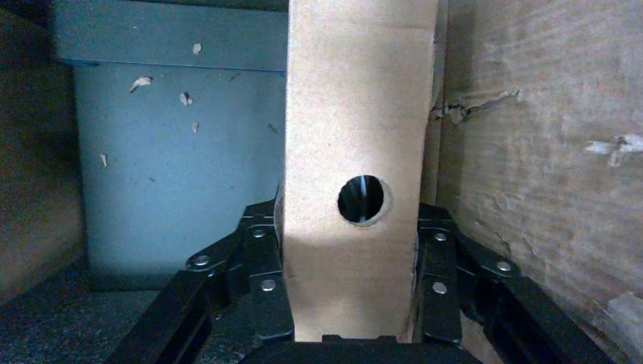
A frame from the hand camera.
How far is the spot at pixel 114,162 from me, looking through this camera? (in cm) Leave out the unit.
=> 24.5
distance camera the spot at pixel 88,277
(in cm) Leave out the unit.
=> 26.0
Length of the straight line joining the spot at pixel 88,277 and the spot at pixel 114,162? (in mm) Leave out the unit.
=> 96
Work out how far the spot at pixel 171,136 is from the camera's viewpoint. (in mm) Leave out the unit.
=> 246
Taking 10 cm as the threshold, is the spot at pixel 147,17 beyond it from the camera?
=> yes
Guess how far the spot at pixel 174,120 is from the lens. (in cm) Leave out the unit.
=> 24.4
